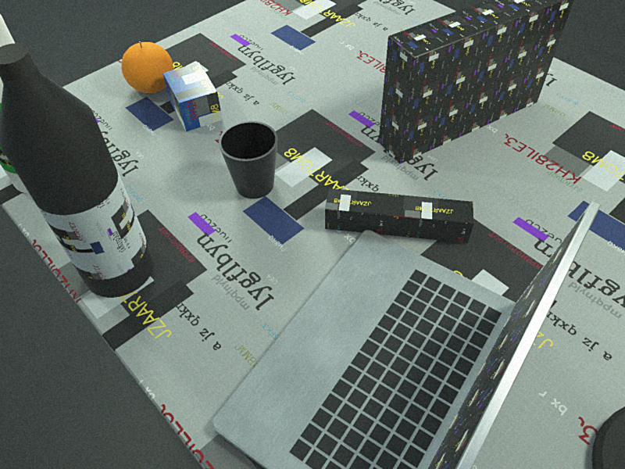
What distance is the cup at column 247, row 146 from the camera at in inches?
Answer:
30.5 inches
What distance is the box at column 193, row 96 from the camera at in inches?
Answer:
32.8 inches
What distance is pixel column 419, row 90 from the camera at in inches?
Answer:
28.3 inches
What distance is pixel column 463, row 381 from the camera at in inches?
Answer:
23.2 inches
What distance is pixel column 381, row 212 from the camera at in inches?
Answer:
27.7 inches
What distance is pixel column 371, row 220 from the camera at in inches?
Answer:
28.0 inches
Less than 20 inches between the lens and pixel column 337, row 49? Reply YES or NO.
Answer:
NO
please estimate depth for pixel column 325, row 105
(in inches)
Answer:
35.4 inches
